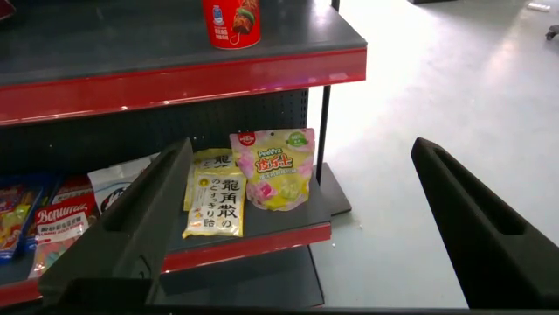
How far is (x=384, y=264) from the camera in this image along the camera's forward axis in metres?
1.203

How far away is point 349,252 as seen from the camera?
1.228m

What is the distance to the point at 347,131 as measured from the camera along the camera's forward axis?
1.765 m

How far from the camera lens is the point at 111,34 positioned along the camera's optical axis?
39.3 cm

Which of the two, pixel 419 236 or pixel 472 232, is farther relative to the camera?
pixel 419 236

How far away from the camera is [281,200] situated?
2.203ft

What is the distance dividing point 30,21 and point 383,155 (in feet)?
5.074

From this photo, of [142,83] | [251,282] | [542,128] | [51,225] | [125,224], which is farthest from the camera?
[542,128]

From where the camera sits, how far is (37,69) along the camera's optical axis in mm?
316

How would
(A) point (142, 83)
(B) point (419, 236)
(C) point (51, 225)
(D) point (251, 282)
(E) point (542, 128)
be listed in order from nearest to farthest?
(A) point (142, 83)
(C) point (51, 225)
(D) point (251, 282)
(B) point (419, 236)
(E) point (542, 128)

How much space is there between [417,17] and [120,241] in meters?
3.556

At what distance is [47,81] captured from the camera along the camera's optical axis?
29.9 centimetres

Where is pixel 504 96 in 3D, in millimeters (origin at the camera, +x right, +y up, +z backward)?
(1624, 456, -2080)

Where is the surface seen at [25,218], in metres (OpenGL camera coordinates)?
(-0.577, -0.133, -0.647)

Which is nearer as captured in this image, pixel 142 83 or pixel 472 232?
pixel 472 232

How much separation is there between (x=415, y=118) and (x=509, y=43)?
1622 mm

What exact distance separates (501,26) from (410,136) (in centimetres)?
213.5

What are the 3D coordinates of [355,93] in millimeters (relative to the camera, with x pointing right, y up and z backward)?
(539, 470, -2043)

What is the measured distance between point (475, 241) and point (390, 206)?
140.8 centimetres

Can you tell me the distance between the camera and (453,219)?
9.6 cm

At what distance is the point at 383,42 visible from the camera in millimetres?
2550

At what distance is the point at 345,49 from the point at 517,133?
6.701ft

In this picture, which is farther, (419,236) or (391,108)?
(391,108)
